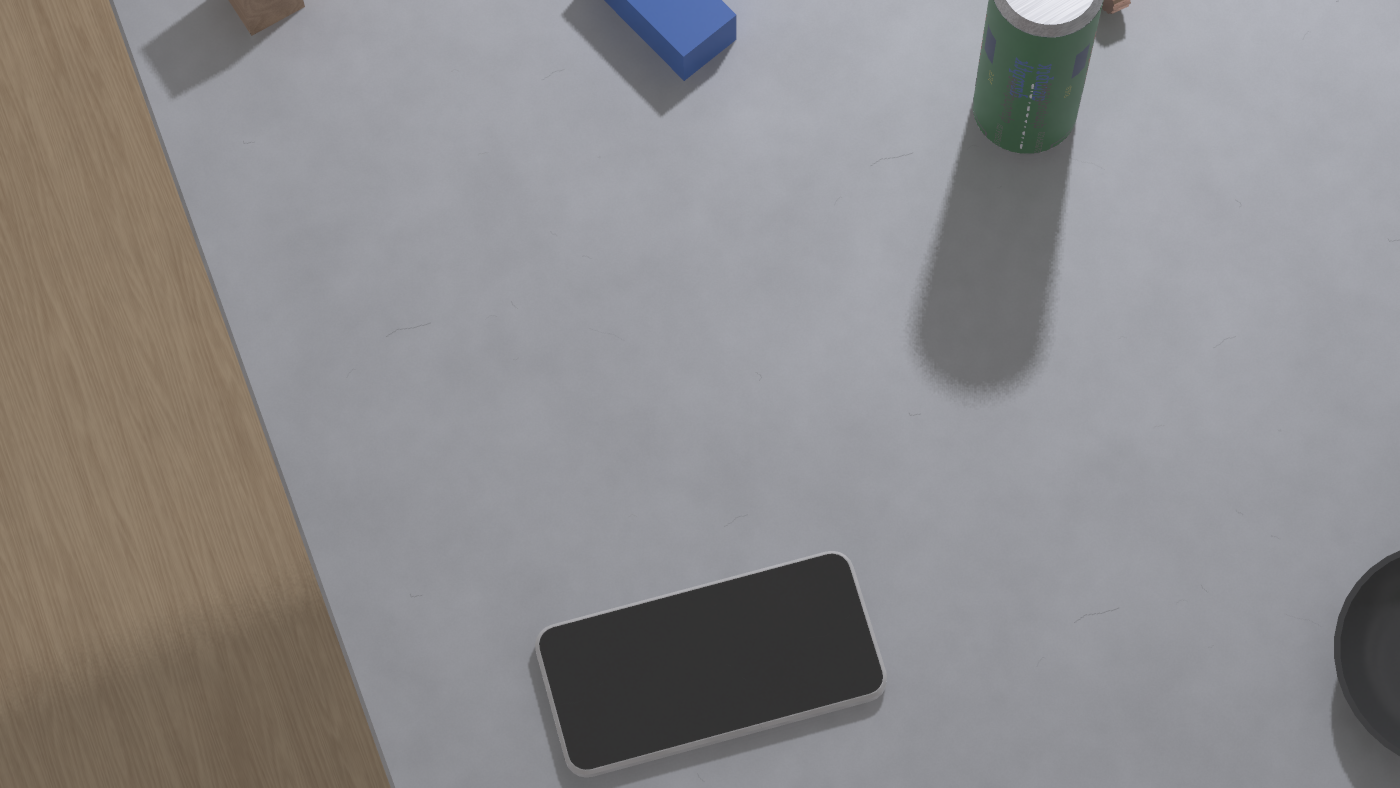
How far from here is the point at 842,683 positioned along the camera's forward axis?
1.532 m

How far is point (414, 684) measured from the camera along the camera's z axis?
154.1 centimetres

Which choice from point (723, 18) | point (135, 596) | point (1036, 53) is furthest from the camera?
point (135, 596)

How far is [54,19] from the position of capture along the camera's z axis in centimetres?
254.3

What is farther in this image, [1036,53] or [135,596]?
[135,596]

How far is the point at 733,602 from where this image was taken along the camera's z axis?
5.074ft

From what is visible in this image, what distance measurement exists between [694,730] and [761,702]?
0.112 feet

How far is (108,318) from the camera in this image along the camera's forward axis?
2450mm

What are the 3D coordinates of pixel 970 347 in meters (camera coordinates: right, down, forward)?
(0.133, -0.023, 1.602)

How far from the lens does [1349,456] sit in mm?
1580

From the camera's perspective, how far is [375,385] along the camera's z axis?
5.241 ft

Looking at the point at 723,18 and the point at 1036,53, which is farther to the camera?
the point at 723,18

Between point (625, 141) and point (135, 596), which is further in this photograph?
point (135, 596)

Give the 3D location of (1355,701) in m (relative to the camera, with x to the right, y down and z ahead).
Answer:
(0.304, 0.142, 1.514)

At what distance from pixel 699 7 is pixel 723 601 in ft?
1.011

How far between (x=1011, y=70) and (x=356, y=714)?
3.118ft

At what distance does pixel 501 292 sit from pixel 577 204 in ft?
0.198

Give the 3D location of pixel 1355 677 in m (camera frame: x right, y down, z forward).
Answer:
(0.306, 0.132, 1.526)

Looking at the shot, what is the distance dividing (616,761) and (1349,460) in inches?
15.11

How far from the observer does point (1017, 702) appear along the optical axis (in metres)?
1.536

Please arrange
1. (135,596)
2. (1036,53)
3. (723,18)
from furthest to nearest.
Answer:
(135,596), (723,18), (1036,53)

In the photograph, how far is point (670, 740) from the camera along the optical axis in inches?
59.92

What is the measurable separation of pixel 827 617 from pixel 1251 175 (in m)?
0.318
